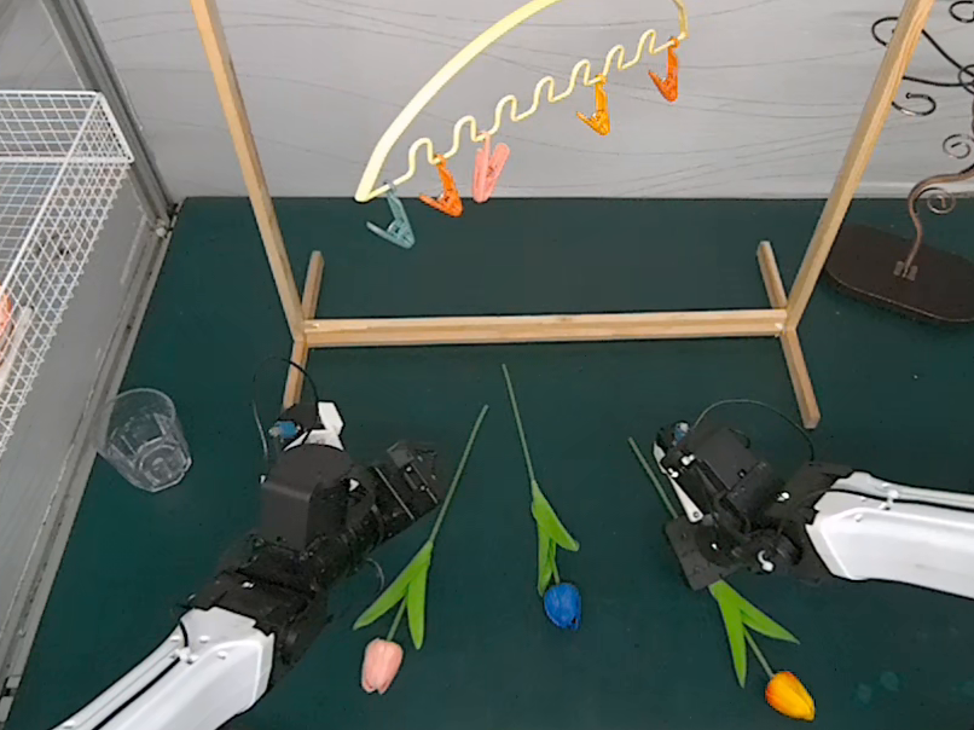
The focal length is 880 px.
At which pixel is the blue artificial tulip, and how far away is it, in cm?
(563, 606), 85.3 cm
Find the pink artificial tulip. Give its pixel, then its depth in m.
(382, 660), 0.817 m
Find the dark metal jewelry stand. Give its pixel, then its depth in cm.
(880, 266), 114.5 cm
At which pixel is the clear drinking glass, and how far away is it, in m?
(144, 441), 0.982 m
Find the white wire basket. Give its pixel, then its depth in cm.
(28, 185), 81.0 cm
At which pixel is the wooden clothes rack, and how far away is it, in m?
(311, 326), 1.063 m
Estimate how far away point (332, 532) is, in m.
0.692
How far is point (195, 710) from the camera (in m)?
0.531
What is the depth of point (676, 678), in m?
0.831
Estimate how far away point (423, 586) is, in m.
0.881
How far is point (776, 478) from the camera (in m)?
0.726
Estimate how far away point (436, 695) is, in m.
0.816
